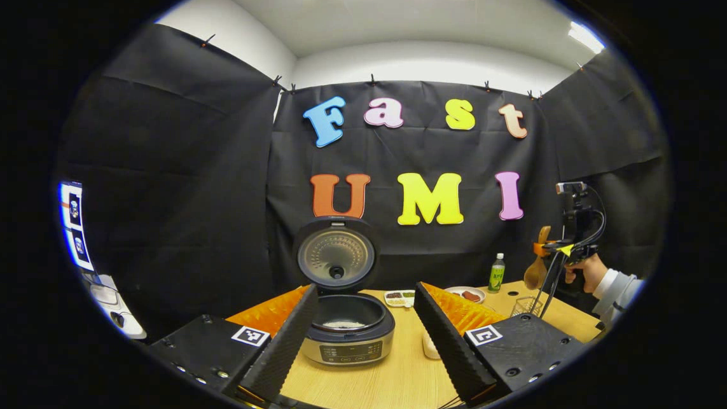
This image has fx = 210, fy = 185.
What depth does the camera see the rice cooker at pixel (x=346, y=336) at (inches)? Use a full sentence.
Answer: The rice cooker at pixel (x=346, y=336) appears at a camera distance of 12.0 in.
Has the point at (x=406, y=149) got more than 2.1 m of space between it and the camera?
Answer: No.
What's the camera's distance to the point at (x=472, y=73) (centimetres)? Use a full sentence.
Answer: The distance between the lens and the point at (x=472, y=73) is 110.2 cm.
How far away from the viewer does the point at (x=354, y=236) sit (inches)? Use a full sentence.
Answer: The distance between the lens and the point at (x=354, y=236) is 18.8 in.
